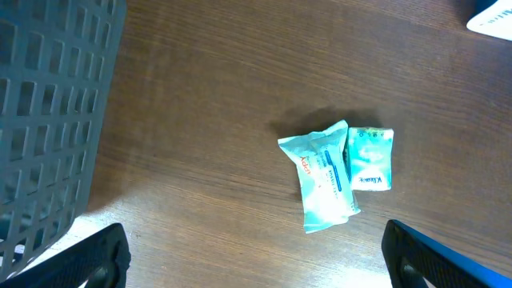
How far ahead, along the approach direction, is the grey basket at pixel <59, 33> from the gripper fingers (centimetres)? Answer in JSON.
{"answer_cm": 16.8}

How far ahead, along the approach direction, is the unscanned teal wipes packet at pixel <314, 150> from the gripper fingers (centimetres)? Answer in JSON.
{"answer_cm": 20.4}

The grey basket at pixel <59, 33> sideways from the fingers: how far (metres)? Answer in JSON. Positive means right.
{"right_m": -0.169}

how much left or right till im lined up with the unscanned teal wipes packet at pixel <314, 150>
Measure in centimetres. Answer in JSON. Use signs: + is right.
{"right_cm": 6.7}

